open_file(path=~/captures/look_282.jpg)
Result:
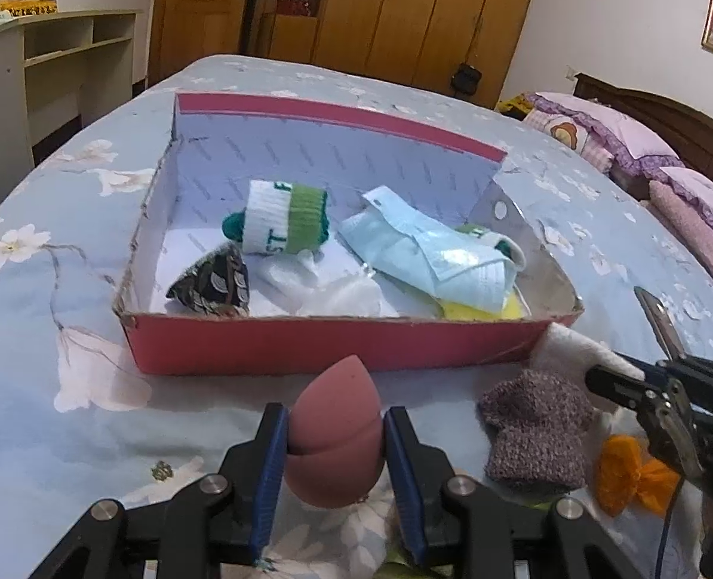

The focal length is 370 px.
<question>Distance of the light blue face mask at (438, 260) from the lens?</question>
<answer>The light blue face mask at (438, 260) lies at roughly 0.23 meters from the camera.</answer>
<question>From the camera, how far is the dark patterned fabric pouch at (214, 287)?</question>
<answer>Along the camera's viewing axis, the dark patterned fabric pouch at (214, 287) is 0.17 meters out.</answer>
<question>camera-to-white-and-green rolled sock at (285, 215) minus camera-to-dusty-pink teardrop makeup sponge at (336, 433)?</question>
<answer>The difference in camera distance, the white-and-green rolled sock at (285, 215) minus the dusty-pink teardrop makeup sponge at (336, 433), is 0.10 meters.</answer>
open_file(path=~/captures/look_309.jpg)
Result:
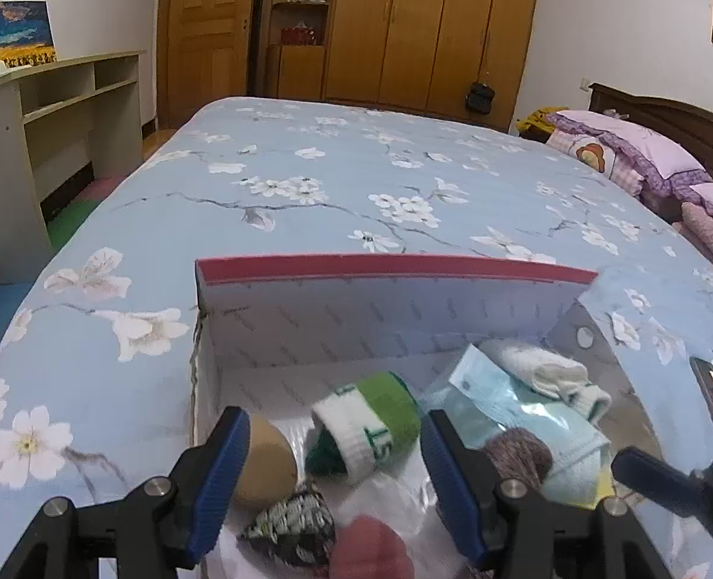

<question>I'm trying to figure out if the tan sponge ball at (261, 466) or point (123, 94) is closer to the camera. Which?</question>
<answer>Weighing the tan sponge ball at (261, 466) against point (123, 94) for camera distance, the nearer is the tan sponge ball at (261, 466).</answer>
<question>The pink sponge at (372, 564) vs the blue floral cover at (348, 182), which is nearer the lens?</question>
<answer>Of the two, the pink sponge at (372, 564) and the blue floral cover at (348, 182), the one nearest the camera is the pink sponge.</answer>
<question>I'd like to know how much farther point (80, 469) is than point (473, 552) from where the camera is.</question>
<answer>The distance from the camera to point (80, 469) exceeds that to point (473, 552) by 0.08 meters.</answer>
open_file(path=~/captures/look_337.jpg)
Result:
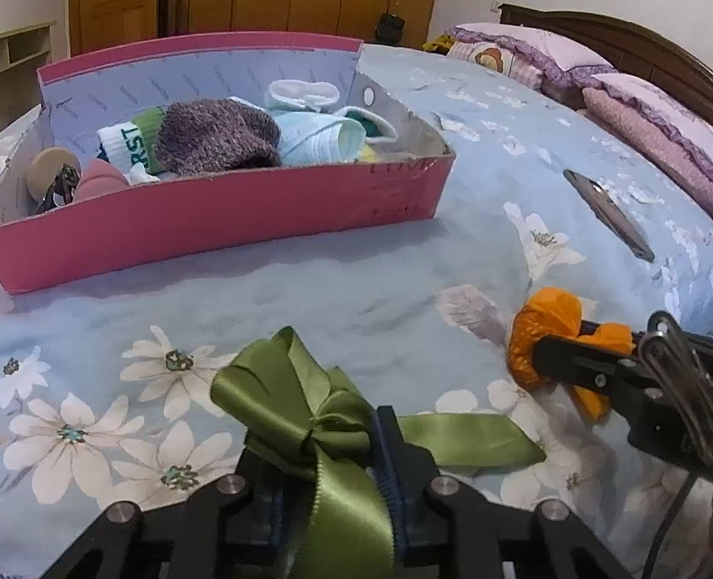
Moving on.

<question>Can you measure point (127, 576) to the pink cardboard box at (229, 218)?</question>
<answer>The segment joining point (127, 576) and the pink cardboard box at (229, 218) has a length of 0.16 meters.</answer>
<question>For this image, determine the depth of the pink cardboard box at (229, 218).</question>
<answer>The distance from the camera to the pink cardboard box at (229, 218) is 0.17 meters.</answer>
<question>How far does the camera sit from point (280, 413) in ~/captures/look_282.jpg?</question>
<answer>Point (280, 413) in ~/captures/look_282.jpg lies at roughly 0.11 meters from the camera.</answer>
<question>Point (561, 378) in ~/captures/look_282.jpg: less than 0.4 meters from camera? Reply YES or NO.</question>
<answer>YES</answer>
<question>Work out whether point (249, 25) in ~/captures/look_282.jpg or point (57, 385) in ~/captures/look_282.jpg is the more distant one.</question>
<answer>Between point (57, 385) in ~/captures/look_282.jpg and point (249, 25) in ~/captures/look_282.jpg, the one that lies farther from the camera is point (249, 25) in ~/captures/look_282.jpg.</answer>
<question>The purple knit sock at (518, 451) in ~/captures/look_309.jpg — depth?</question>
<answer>The camera is separated from the purple knit sock at (518, 451) in ~/captures/look_309.jpg by 0.14 meters.</answer>
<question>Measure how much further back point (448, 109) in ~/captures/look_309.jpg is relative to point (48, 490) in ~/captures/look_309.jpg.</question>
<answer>The depth of point (448, 109) in ~/captures/look_309.jpg exceeds that of point (48, 490) in ~/captures/look_309.jpg by 2.53 meters.</answer>
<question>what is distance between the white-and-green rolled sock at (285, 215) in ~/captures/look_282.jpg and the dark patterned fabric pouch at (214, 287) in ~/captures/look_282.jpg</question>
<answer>The real-world distance between the white-and-green rolled sock at (285, 215) in ~/captures/look_282.jpg and the dark patterned fabric pouch at (214, 287) in ~/captures/look_282.jpg is approximately 0.06 meters.</answer>
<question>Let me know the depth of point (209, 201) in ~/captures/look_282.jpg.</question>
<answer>From the look of it, point (209, 201) in ~/captures/look_282.jpg is 0.27 meters from the camera.</answer>
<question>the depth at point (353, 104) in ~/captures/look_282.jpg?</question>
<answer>The distance from the camera to point (353, 104) in ~/captures/look_282.jpg comes out to 0.69 meters.</answer>
